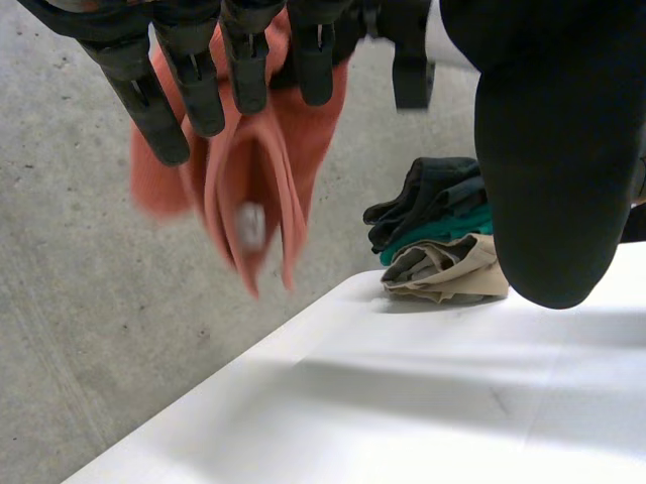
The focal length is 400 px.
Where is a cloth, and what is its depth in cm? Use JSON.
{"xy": [429, 269], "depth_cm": 64.1}
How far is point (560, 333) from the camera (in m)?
0.462
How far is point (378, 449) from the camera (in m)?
0.385
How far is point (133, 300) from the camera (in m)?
0.643
